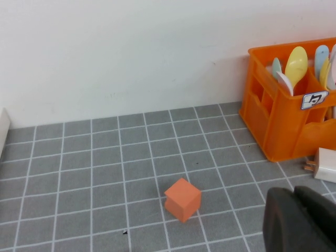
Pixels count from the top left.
Prompt: Of the small orange cube at 183,199 and the spot at 87,30, which has the smaller depth?
Response: The small orange cube at 183,199.

Prompt: Identify the one closer to the camera: the spot at 282,205 or the spot at 178,142.
Response: The spot at 282,205.

Prompt: How far from the camera would you say the spot at 333,148 is?
Response: 0.527 metres.

Prompt: Find the distance between the small orange cube at 183,199 and the spot at 178,142.
Response: 0.153 metres.

Prompt: What distance separates the spot at 245,119 from the camera?
Response: 0.588 metres.

Prompt: Give an estimate of the distance between the spot at 282,205 and the spot at 144,171.
Response: 0.425 metres.

